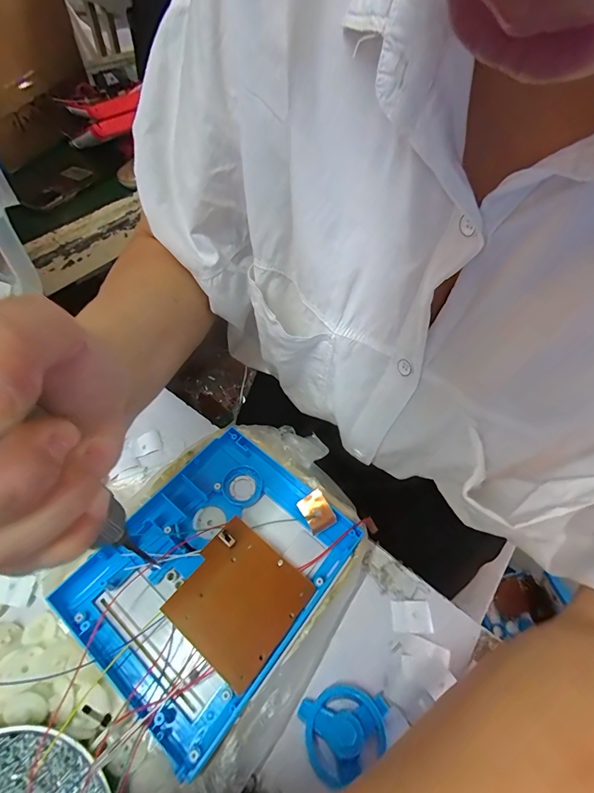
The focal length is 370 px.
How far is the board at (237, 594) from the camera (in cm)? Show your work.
Edge pixels: (279, 554), (197, 650)
Physical span ≈ 8.2 cm
Apparent span = √((279 - 197)² + (650 - 554)²) = 126 px
Distance from the camera = focal length · physical span / apparent span = 370 · 8.2 / 126 = 24.1 cm
